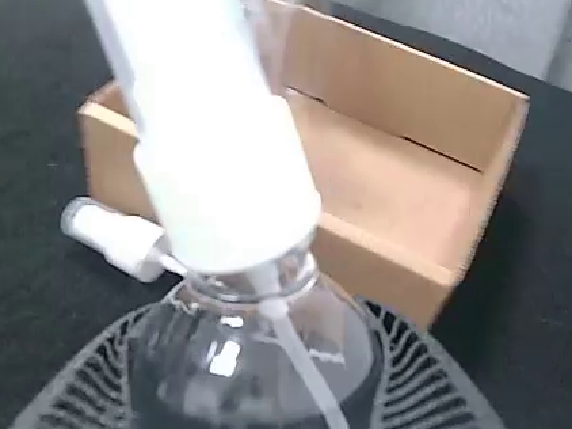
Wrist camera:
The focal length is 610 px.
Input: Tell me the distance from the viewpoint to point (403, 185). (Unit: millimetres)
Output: about 303 mm
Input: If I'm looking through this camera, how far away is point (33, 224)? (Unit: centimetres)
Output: about 25.5 cm
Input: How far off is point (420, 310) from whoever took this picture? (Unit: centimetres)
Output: about 21.6 cm
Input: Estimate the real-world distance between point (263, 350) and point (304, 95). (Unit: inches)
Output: about 10.1 in
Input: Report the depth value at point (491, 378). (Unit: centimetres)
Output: about 23.5 cm
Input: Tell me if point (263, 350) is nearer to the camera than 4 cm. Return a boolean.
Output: false
